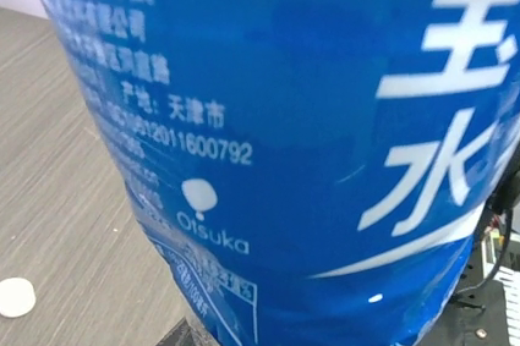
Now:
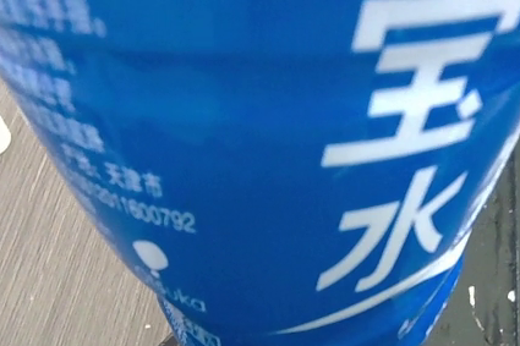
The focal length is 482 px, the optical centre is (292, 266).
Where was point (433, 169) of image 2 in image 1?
moved
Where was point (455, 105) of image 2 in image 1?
moved
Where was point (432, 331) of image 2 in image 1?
out of view
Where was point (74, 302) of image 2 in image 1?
out of view
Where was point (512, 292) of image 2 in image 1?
out of view
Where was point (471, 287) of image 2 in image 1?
out of view
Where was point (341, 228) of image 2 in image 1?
moved
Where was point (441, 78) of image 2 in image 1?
moved
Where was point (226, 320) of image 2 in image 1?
moved
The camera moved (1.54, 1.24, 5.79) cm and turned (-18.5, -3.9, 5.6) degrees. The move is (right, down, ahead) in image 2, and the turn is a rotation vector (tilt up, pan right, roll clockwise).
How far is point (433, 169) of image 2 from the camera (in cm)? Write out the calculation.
Same point in image 1: it moved, so can't triangulate
Depth ~ 5.0 cm
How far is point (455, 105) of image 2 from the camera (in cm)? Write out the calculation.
Same point in image 1: it moved, so can't triangulate
Depth ~ 4.6 cm
